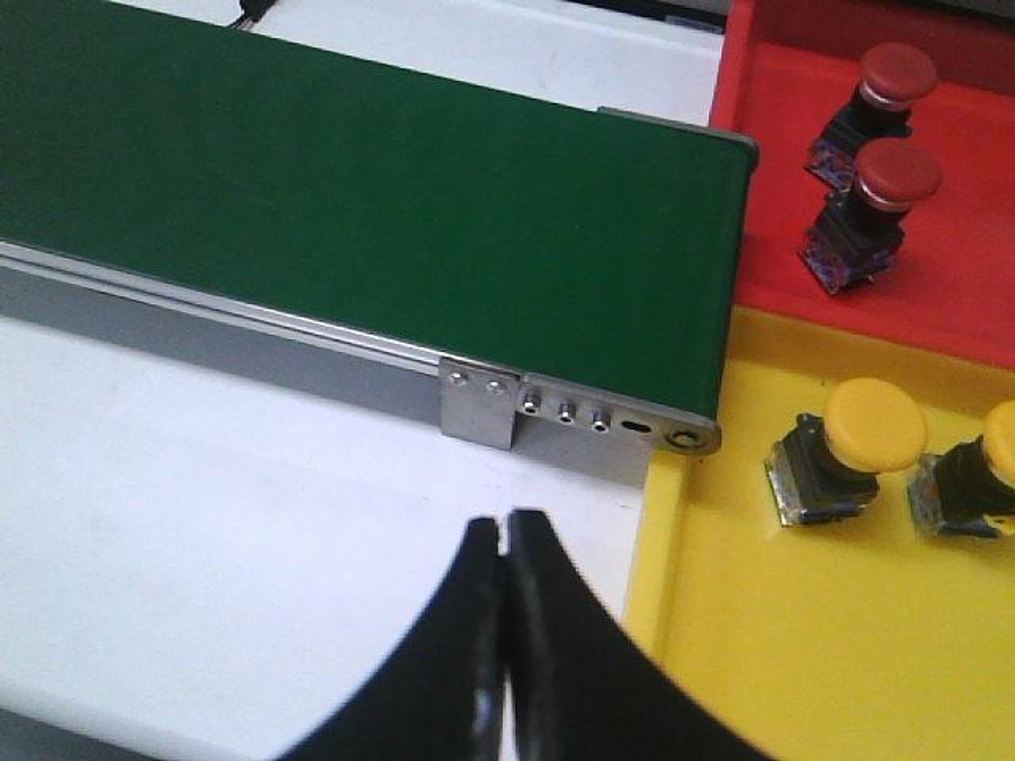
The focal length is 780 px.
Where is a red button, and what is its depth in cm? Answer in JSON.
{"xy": [900, 72], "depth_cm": 38.4}
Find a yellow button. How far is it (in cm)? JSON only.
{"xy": [876, 428], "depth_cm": 28.7}
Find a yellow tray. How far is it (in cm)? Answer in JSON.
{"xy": [854, 638], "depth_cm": 32.2}
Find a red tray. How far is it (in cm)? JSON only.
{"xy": [790, 56], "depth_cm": 50.0}
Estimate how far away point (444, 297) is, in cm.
31.6
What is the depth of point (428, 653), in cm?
7.7
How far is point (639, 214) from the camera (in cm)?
34.3
